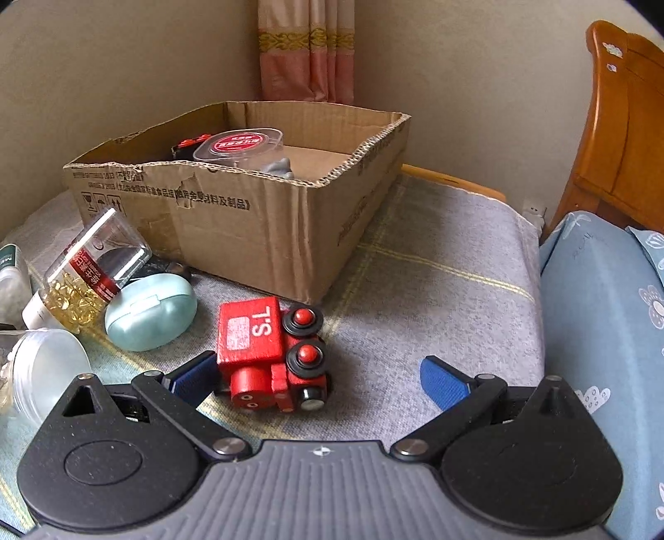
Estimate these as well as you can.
Looking at the picture, what's the actual width of the red toy train? No need to be exact. -> 5 cm
Is the red toy train nearer the camera than the teal case, or is it the reverse? -> The red toy train
I'd like to know the distance between the red toy train at <270, 351> and the teal case at <153, 310>. No need to be exact. -> 7 cm
